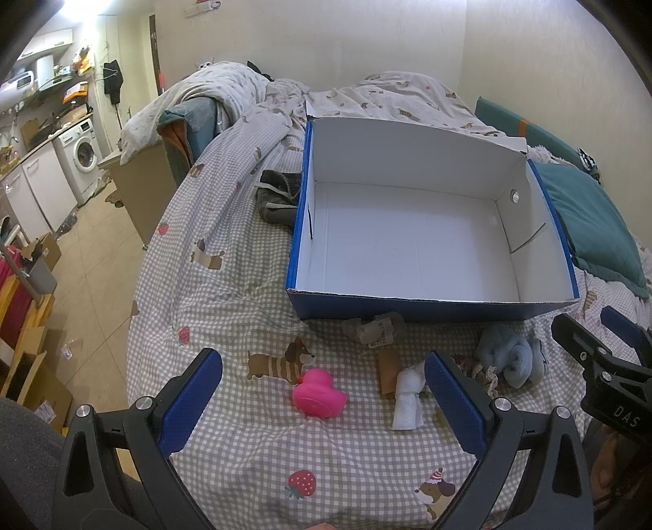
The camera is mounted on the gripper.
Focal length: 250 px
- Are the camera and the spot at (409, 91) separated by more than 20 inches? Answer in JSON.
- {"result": true}
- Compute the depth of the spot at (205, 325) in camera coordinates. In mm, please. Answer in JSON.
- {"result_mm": 274}
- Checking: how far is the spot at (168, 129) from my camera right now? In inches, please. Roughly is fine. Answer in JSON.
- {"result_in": 14}
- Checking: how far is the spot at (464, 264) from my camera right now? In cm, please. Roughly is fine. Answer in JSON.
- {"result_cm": 32}
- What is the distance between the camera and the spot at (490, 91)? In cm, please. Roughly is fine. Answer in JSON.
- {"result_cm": 100}
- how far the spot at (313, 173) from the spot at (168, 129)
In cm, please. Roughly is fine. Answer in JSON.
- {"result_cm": 33}
